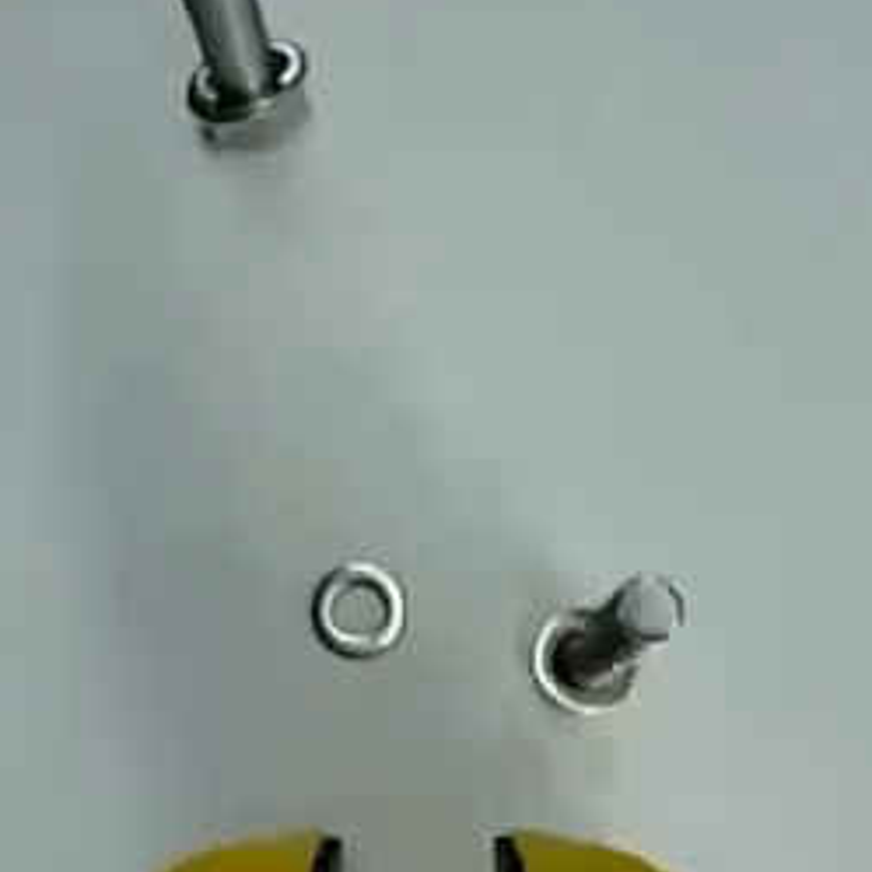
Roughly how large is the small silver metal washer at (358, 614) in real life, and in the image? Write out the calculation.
Physical span ≈ 1.9 cm
Endpoints: (358, 565), (358, 656)
Apparent span = 656 - 565 = 91 px
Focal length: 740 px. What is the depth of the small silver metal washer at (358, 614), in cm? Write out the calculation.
Depth = focal length × physical span / apparent span = 740 × 1.9 / 91 = 15.5 cm
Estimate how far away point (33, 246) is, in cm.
19.4
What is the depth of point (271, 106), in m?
0.183
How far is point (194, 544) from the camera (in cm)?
15.7
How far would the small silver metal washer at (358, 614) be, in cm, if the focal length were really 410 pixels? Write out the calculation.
Depth = focal length × physical span / apparent span = 410 × 1.9 / 91 = 8.6 cm
